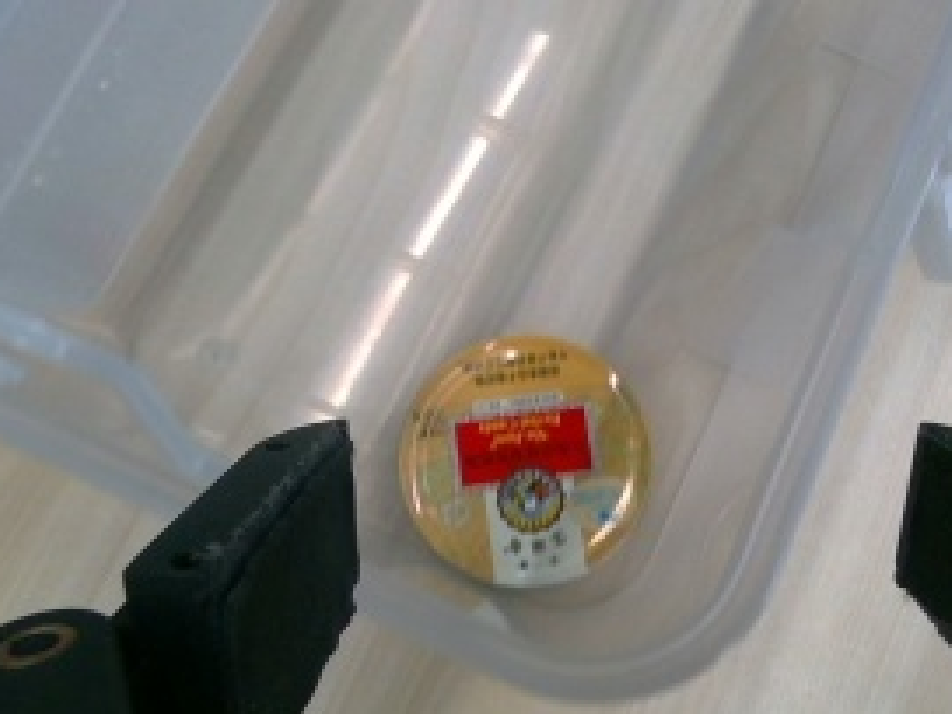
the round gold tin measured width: 69 mm
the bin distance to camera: 252 mm
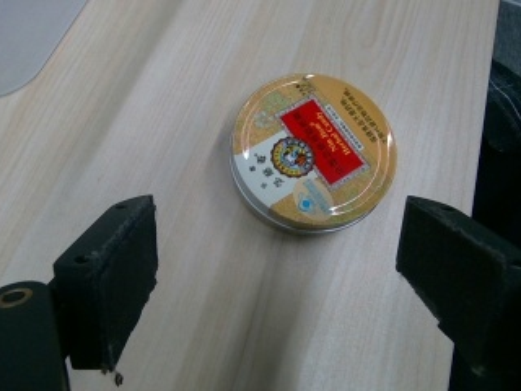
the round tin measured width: 69 mm
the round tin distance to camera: 147 mm
